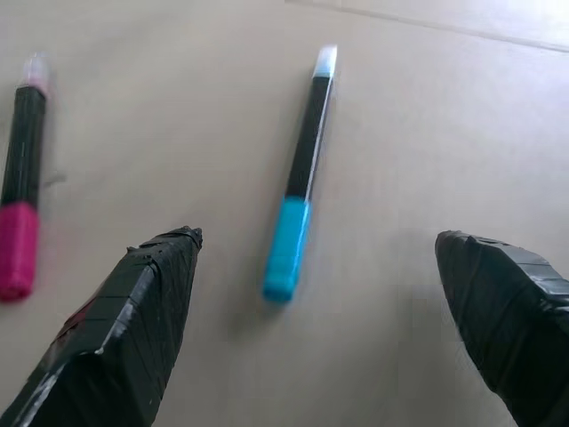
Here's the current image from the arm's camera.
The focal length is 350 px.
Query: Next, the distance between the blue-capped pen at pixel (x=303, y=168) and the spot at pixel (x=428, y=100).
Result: Approximately 0.073 m.
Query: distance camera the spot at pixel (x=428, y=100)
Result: Close to 0.151 m.
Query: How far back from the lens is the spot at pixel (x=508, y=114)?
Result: Maybe 0.146 m.
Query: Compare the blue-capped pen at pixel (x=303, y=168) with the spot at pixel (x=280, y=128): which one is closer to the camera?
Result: It's the blue-capped pen at pixel (x=303, y=168).
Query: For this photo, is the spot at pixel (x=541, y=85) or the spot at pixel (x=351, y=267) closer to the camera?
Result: The spot at pixel (x=351, y=267), it seems.
